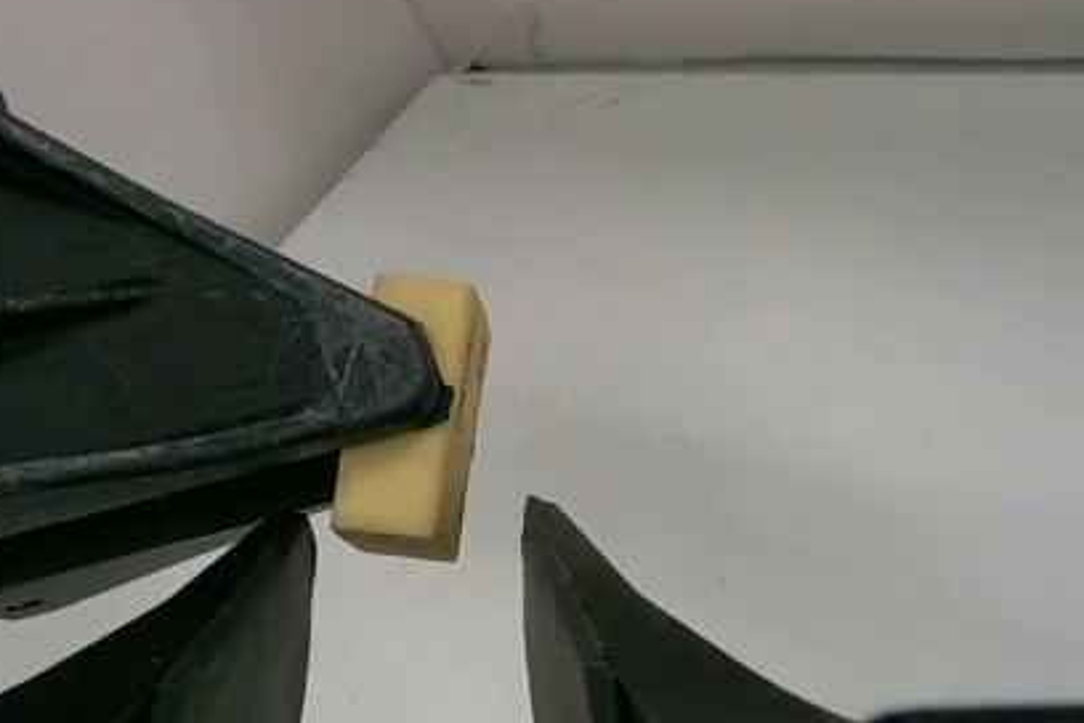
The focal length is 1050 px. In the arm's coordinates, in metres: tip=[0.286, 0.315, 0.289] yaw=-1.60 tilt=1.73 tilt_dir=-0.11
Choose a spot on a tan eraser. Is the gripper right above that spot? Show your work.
Tan eraser: pixel (399, 503)
Spot straight below the gripper: (417, 528)
Error right in the image ≈ 0.007 m
Error up in the image ≈ -0.015 m, ignoring height (the point only appears above the landing spot because of the viewpoint)
Image right, in the arm's axes = (cos(yaw), sin(yaw)) = (cos(-1.60), sin(-1.60)) = (-0.029, -1.000)
Image up, in the arm's axes = (-sin(yaw), cos(yaw)) = (1.000, -0.029)
Move = error right * image right + error up * image up = 0.007 * (-0.029, -1.000) + (-0.015) * (1.000, -0.029) = (-0.015, -0.007) m
Target = tip + move = (0.286, 0.315) + (-0.015, -0.007) = (0.271, 0.308) m
Distance to move = sqrt((-0.015)^2 + (-0.007)^2) = 0.017 m
Lined up (within 0.02 m)? 0.017 < 0.02, so yes
